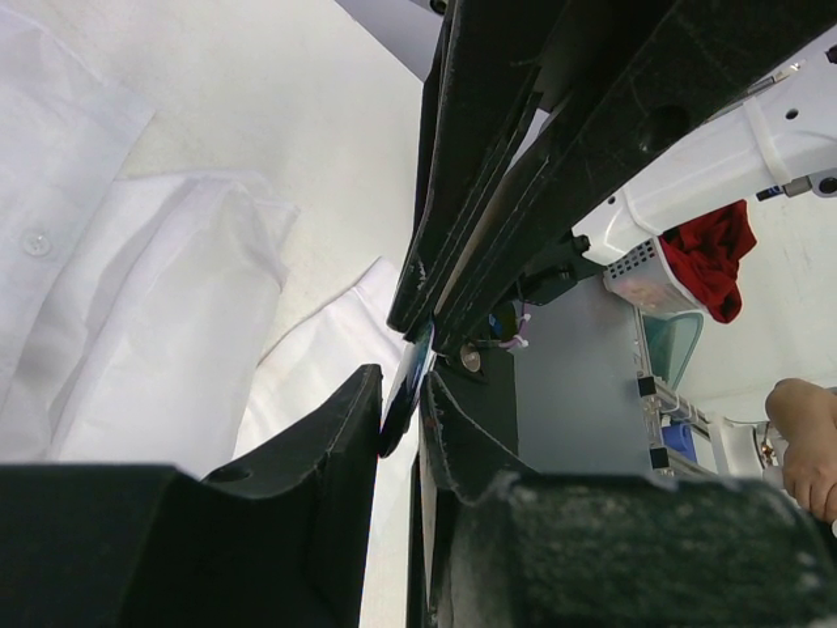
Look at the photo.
Give me the range from the camera to the brooch seen at (413, 356). Measure in mm. Answer in a sentence. -> From the lens, the brooch seen at (413, 356) is about 135 mm away.
